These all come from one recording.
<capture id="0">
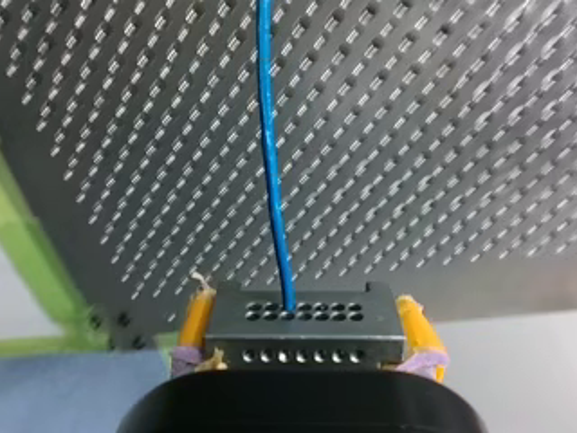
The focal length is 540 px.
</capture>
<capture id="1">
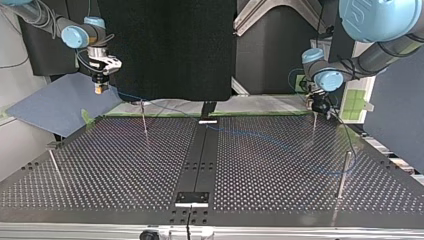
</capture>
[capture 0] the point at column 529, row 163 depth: 0.35 metres
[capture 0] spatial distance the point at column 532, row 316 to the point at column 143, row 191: 0.32 metres
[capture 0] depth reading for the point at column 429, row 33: 0.31 metres
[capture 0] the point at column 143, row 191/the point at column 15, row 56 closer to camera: The point at column 15, row 56
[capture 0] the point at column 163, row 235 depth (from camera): 0.42 metres
